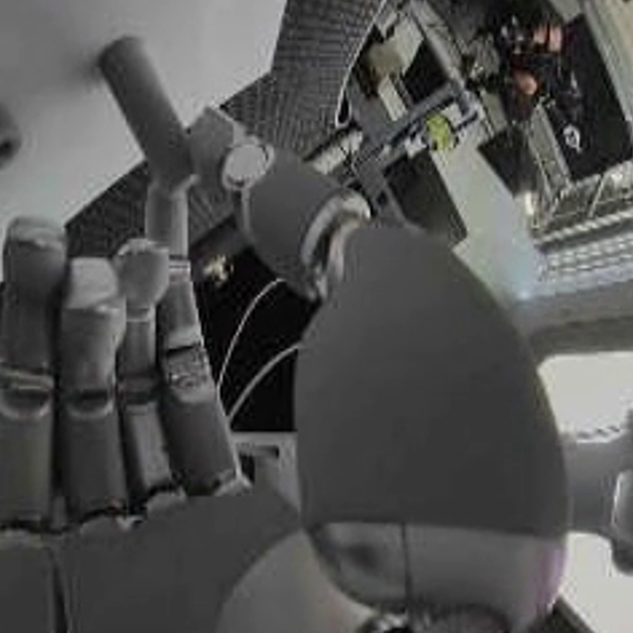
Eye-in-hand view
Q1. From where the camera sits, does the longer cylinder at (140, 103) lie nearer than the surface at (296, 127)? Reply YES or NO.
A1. YES

